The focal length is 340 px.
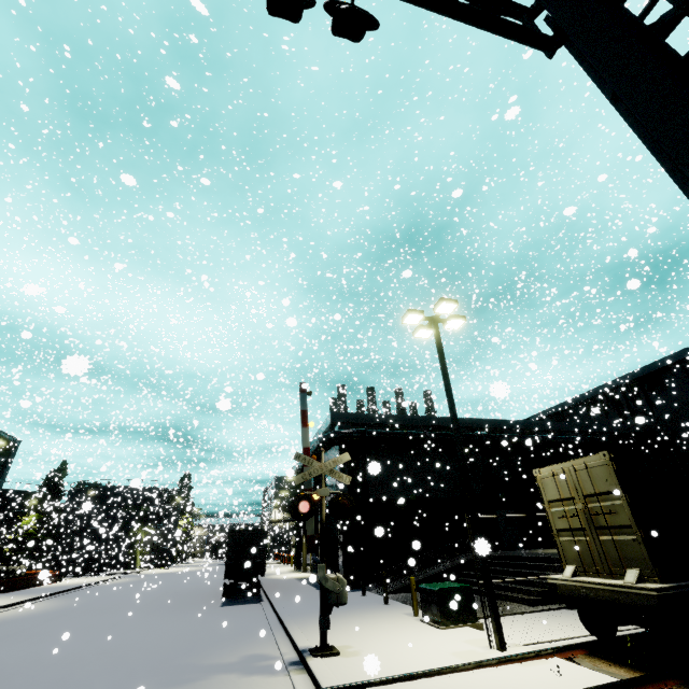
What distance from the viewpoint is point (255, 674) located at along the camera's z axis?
28.0ft

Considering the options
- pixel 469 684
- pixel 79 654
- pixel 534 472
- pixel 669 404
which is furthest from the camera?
pixel 669 404

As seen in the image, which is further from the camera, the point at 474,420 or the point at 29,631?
the point at 474,420

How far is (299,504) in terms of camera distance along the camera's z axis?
10.2 meters

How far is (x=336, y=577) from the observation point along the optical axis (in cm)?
954

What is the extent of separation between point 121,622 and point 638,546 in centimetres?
2015

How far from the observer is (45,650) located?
11625mm

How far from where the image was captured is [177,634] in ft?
42.4

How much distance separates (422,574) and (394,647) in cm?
1224

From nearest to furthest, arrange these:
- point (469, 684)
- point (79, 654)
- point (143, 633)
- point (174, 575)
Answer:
point (469, 684)
point (79, 654)
point (143, 633)
point (174, 575)

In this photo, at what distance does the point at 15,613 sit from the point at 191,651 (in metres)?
17.8

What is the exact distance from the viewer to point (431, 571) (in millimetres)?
19922

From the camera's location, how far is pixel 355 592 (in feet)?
62.4

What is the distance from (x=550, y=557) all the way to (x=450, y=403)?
10.7 metres

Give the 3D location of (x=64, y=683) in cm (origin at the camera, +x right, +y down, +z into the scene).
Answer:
(-701, 847, 862)

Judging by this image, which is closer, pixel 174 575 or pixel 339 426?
pixel 339 426

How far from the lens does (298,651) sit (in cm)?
946

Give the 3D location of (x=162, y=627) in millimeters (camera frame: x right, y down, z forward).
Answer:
(-7581, 11741, 14312)

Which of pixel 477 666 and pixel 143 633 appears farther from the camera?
pixel 143 633

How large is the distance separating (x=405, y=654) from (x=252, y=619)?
30.7 feet

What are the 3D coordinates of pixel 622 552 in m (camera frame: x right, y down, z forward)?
(6.30, 4.71, 7.79)

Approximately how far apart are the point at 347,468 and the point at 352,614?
1037cm

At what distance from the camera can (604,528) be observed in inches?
325
